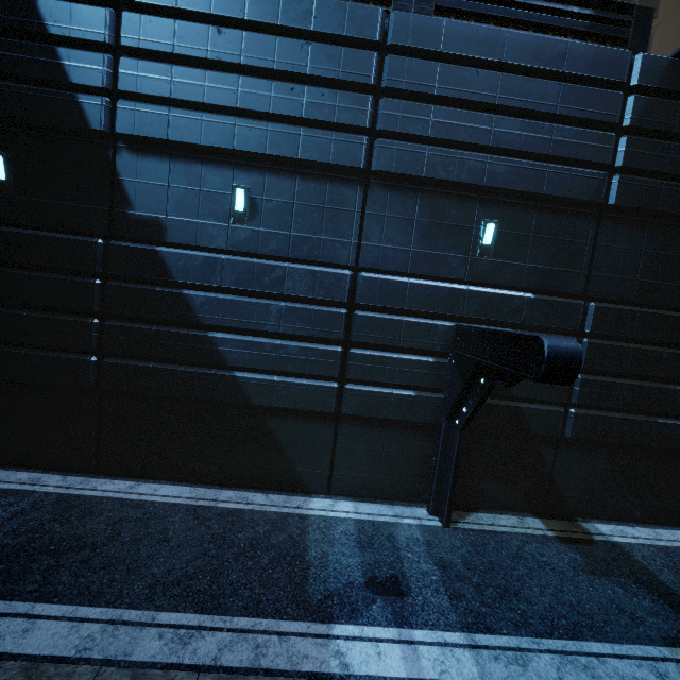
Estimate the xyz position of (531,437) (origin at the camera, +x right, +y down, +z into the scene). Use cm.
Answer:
(516, 262, 916)

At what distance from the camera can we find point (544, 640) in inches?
220

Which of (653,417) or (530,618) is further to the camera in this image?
(653,417)

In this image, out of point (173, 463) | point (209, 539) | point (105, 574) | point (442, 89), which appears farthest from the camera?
point (173, 463)

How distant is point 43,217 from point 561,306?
12.8m

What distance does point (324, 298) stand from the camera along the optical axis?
8.34m

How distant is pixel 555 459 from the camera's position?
9.30 metres

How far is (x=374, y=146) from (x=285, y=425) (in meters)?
7.24

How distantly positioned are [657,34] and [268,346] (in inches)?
2353

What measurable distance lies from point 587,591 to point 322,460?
6.10 m

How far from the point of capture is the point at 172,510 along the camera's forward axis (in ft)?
25.3

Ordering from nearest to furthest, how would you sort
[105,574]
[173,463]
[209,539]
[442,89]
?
1. [105,574]
2. [209,539]
3. [442,89]
4. [173,463]

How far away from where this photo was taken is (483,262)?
8.64 metres

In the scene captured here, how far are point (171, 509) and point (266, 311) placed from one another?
16.5ft

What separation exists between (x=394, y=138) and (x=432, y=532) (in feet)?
31.1

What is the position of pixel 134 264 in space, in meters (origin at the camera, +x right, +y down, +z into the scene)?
(-4.88, -1.80, 8.07)

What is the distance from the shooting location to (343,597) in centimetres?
594

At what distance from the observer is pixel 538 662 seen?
205 inches

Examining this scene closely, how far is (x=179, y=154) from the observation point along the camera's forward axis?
8070 mm

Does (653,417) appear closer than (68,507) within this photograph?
No

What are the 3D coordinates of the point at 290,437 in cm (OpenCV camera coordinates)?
(-129, 254, 887)

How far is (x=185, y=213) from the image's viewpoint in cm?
821

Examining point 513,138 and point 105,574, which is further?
point 513,138
